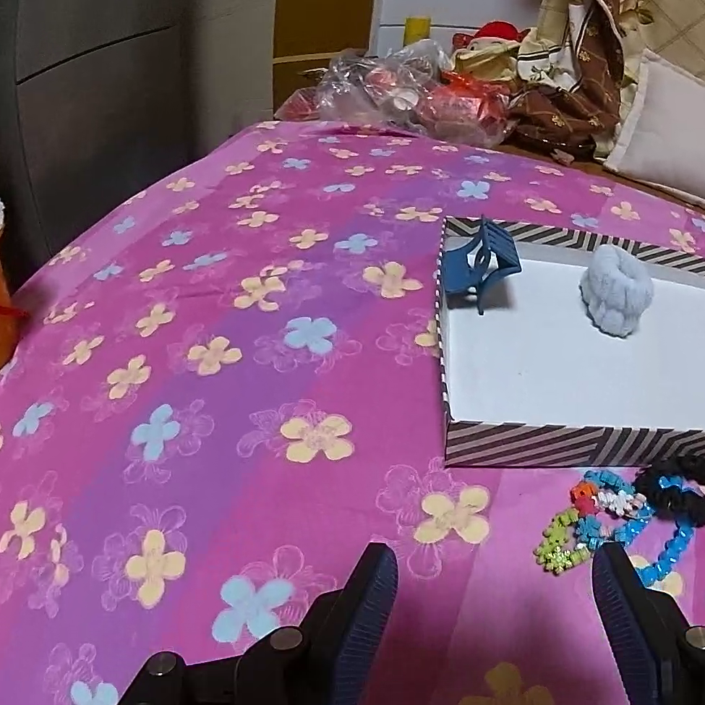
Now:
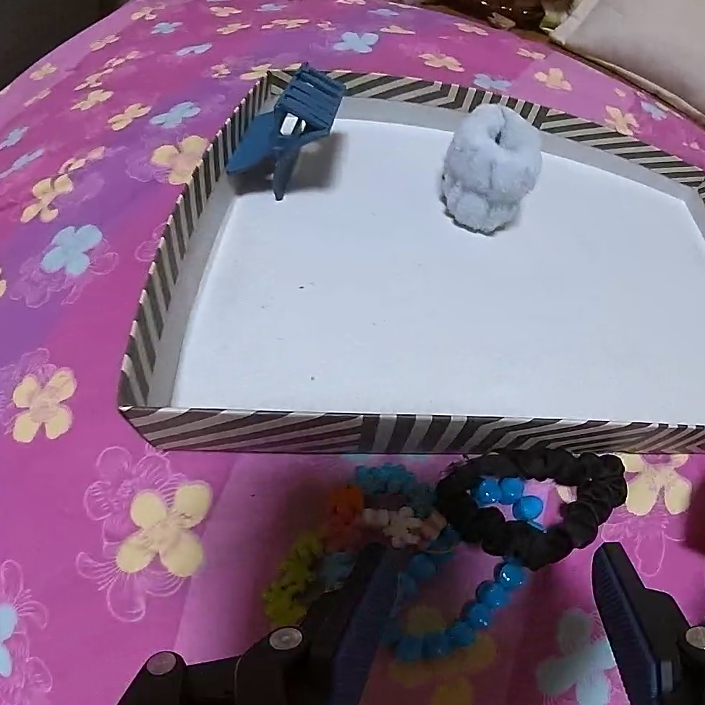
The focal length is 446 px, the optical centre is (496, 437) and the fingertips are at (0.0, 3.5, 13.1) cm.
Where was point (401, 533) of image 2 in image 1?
[622, 505]
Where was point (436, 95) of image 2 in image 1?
[564, 238]
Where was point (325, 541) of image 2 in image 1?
[580, 510]
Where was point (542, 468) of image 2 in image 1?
[694, 466]
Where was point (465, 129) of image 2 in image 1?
[602, 266]
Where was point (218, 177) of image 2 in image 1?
[443, 295]
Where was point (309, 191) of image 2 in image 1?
[499, 309]
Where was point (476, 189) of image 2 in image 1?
[616, 307]
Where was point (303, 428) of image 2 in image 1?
[567, 439]
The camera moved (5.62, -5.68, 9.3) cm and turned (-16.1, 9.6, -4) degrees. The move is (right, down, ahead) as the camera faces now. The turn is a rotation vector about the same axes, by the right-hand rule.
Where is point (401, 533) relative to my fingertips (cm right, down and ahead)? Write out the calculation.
In image 1: (622, 505)
Lens distortion: small
Without the rotation = (622, 505) rotated by (16.1, -9.6, 4) degrees = (543, 384)
Disparity in y = 384 − 533 = -149 px
Pixels from centre = 384 − 437 = -53 px
Depth = (focal length × move down − pixels from centre × move ahead) / disparity = (446 × (-5.68) − (-53) × 9.3) / (-149) = (-2533.28 − (-492.9)) / (-149) = -2040.38 / (-149) = 13.7 cm
Right of the camera = (x − centre x) × depth / focal length = (401 − 496) × 13.7 / 446 = -2.9 cm
Down from the camera = (y − centre y) × depth / focal length = (533 − 437) × 13.7 / 446 = 2.9 cm
Offset = (right, down, depth) − fingertips = (-2.9, 2.9, 13.7) − (0.0, 3.5, 13.1) = (-2.9, -0.6, 0.6) cm
Between the fingers? maybe
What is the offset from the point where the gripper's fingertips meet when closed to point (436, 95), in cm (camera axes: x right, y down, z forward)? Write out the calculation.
In image 1: (564, 238)
Lens distortion: too large to triangulate
Depth ≈ 21.2 cm
Right of the camera ≈ -3.7 cm
Down from the camera ≈ -21.0 cm
Offset = (right, down, depth) − fingertips = (-3.7, -21.0, 21.2) − (0.0, 3.5, 13.1) = (-3.7, -24.5, 8.1) cm
Between the fingers? no
